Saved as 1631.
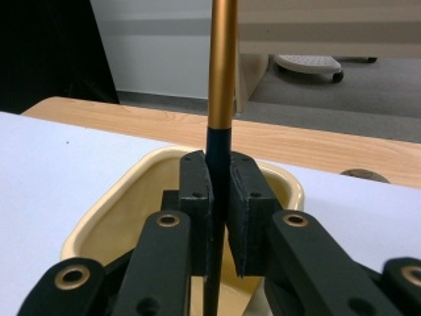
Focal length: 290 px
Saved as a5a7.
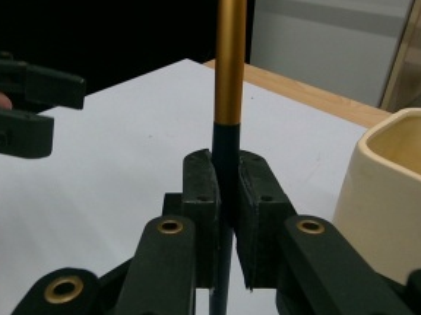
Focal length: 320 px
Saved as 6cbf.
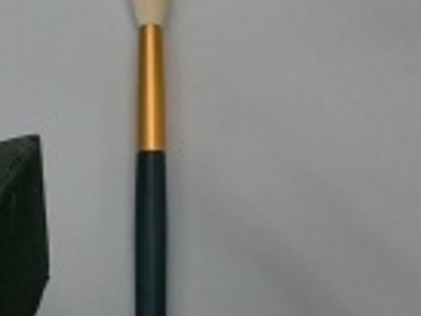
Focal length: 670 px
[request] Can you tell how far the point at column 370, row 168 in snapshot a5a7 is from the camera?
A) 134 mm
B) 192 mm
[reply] B)
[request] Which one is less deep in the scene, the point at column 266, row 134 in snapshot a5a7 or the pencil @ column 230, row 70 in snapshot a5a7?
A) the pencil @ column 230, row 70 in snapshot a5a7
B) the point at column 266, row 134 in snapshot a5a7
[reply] A)
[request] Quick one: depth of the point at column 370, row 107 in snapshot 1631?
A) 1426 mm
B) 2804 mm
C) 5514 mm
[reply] A)
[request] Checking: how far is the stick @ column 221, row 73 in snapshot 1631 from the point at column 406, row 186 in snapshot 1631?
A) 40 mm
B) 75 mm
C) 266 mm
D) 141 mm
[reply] C)
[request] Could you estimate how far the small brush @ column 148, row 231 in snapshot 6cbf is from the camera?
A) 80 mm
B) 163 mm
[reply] B)
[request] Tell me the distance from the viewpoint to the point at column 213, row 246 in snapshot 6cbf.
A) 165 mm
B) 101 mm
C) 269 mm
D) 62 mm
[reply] A)
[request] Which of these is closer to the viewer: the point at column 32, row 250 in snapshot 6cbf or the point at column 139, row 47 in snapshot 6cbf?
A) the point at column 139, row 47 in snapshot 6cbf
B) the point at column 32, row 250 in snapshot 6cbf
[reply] B)
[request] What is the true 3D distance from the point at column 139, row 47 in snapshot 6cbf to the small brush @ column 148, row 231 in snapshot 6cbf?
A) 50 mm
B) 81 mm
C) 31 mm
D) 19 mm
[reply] A)
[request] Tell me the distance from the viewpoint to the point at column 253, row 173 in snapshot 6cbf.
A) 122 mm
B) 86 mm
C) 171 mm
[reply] C)
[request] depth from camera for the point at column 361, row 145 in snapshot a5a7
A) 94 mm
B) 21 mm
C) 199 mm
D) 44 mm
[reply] C)
